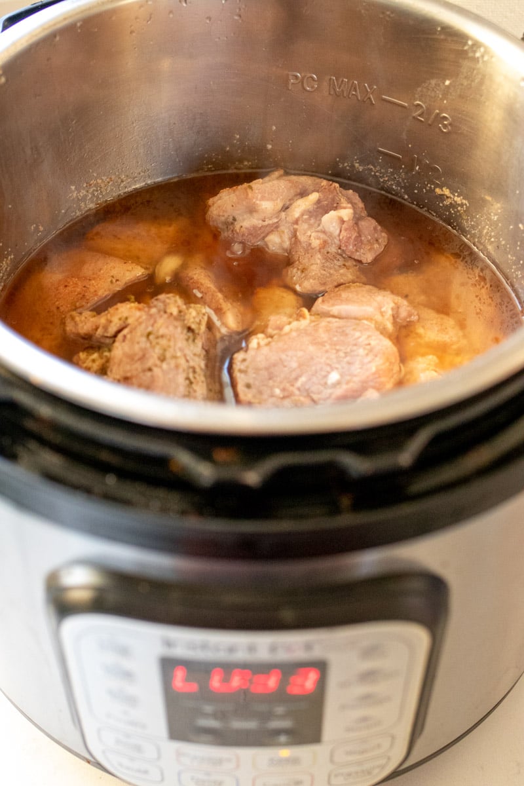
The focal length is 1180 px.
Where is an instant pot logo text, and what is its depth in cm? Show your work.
Position in the image: (236, 648)
Edge pixels: (162, 646), (314, 649)
Apparent span = √((314 - 162)² + (649 - 646)²) = 152 px
Actual span ≈ 4.8 cm
Distance = focal length × actual span / apparent span = 1180 × 4.8 / 152 = 37.3 cm
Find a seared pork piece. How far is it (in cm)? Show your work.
Position in the image: (302, 228)
Edge pixels: (213, 196), (378, 253)
Apparent span = √((378 - 213)² + (253 - 196)²) = 175 px
Actual span ≈ 8.9 cm
Distance = focal length × actual span / apparent span = 1180 × 8.9 / 175 = 60.0 cm
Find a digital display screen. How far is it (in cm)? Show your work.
Position in the image: (244, 702)
Edge pixels: (164, 697), (323, 705)
Apparent span = √((323 - 164)² + (705 - 697)²) = 159 px
Actual span ≈ 5.3 cm
Distance = focal length × actual span / apparent span = 1180 × 5.3 / 159 = 39.3 cm
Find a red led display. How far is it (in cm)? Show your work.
Position in the image: (248, 680)
Edge pixels: (171, 680), (318, 680)
Apparent span = 318 - 171 = 147 px
Actual span ≈ 4.8 cm
Distance = focal length × actual span / apparent span = 1180 × 4.8 / 147 = 38.5 cm
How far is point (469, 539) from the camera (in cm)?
37.0
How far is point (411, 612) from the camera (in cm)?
36.4
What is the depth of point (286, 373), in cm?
50.5
